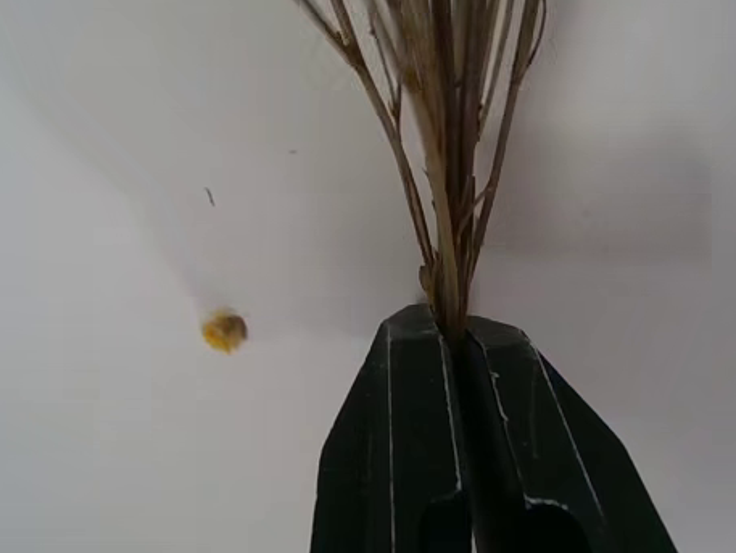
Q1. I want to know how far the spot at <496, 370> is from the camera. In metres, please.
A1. That's 0.075 m.

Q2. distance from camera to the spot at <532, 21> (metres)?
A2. Somewhere near 0.096 m.

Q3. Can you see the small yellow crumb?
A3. Yes

